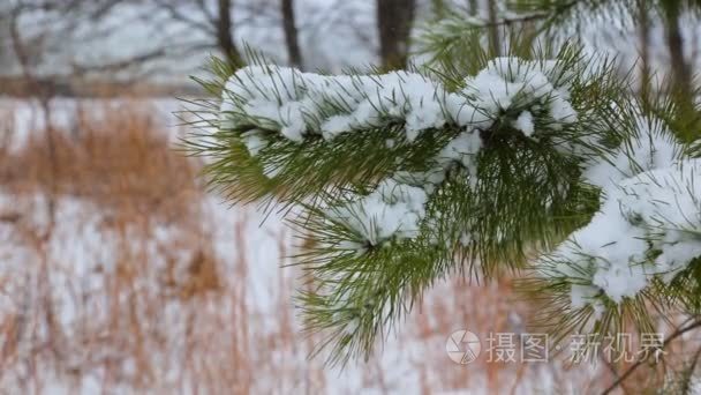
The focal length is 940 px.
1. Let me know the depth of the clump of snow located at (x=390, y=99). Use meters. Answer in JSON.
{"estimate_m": 0.947}
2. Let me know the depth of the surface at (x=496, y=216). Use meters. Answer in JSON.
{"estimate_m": 1.053}
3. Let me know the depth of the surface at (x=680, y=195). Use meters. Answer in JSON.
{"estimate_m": 0.866}
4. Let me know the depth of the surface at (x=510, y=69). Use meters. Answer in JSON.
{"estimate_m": 0.963}
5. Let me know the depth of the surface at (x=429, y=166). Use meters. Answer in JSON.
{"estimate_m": 1.007}
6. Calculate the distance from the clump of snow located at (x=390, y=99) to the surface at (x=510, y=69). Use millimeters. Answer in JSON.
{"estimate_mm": 129}
